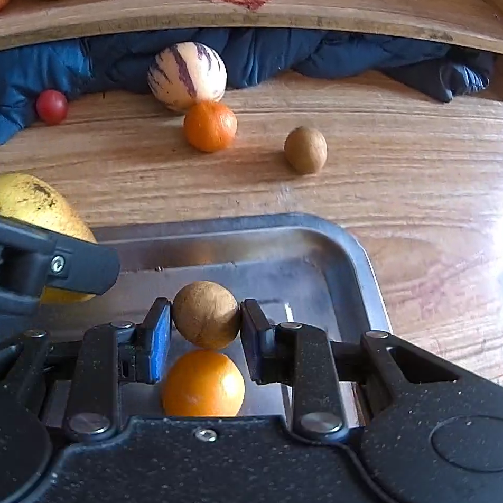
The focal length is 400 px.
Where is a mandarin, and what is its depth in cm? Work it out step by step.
Pixel: (210, 126)
Opposite edges: (183, 122), (236, 130)
Apparent size = sqrt((236 - 183)^2 + (130 - 122)^2) = 54 px
Actual size ≈ 3.3 cm
Distance = focal length * actual size / apparent size = 400 * 3.3 / 54 = 24.4 cm
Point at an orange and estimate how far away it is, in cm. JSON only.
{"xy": [203, 384], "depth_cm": 14.0}
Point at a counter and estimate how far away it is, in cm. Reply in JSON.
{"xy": [387, 167], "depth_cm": 24.3}
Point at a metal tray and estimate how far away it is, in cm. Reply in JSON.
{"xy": [328, 252], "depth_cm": 19.6}
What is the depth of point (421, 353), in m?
0.077
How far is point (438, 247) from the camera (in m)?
0.206
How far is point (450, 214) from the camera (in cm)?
22.0
